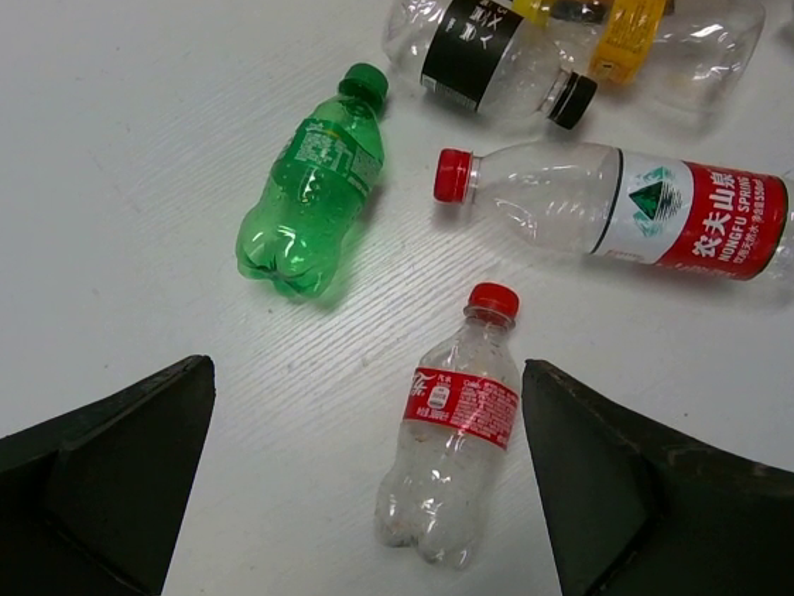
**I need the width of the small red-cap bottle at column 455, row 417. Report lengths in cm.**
5.9

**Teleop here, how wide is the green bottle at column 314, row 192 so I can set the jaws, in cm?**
5.9

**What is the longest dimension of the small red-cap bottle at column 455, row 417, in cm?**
15.5

